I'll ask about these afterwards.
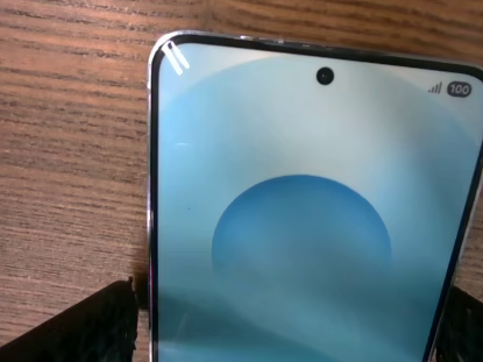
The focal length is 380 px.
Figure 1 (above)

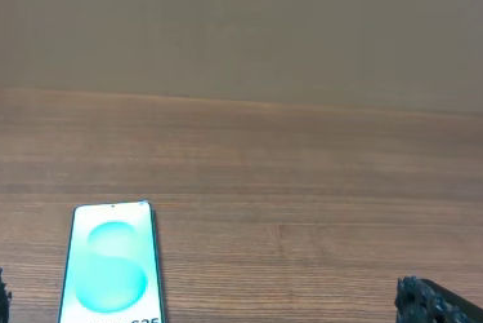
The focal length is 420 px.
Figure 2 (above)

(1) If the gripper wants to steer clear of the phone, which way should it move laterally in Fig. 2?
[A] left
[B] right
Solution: [B]
